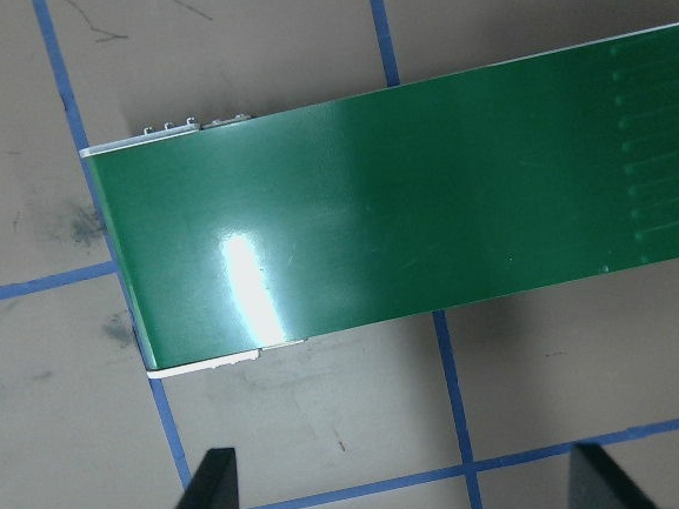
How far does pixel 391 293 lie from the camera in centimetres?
36.9

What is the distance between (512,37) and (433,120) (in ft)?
0.38

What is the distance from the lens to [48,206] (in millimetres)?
437

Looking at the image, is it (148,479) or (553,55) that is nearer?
(553,55)

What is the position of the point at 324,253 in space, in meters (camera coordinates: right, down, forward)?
(-0.010, -0.001, 0.368)

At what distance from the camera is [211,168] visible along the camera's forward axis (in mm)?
360

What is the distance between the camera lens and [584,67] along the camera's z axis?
345 millimetres

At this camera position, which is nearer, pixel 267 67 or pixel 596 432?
pixel 267 67

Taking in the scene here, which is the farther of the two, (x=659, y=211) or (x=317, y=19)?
(x=317, y=19)

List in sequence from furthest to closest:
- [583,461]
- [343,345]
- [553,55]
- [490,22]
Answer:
1. [343,345]
2. [490,22]
3. [553,55]
4. [583,461]

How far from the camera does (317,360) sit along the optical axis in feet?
1.49

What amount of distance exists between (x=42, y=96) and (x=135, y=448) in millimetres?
295

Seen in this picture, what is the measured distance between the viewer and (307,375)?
0.46m

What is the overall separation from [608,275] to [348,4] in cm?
29.5

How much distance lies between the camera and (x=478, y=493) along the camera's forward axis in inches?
18.55

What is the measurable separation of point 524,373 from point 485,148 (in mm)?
204

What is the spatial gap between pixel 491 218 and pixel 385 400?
18.8 cm

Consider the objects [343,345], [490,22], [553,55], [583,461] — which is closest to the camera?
[583,461]

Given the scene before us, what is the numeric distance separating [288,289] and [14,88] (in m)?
0.26

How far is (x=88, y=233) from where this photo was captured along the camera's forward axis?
0.44 m

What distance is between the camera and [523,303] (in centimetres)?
44.1

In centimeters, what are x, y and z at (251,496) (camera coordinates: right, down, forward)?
(-7.7, 21.2, 47.7)

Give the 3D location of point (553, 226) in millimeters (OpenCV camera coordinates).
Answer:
(144, -19, 361)
